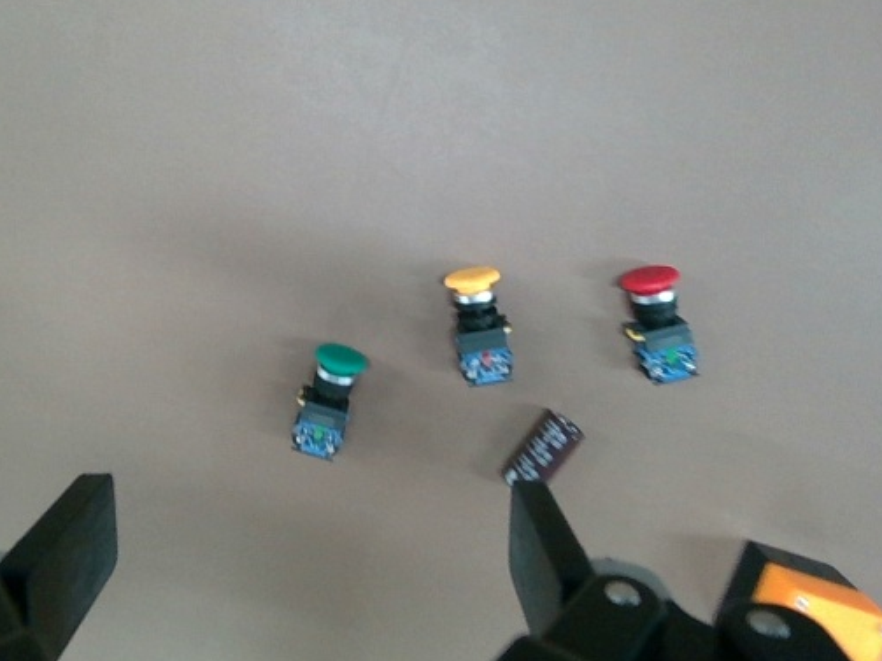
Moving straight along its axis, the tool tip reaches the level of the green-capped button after 31 cm.
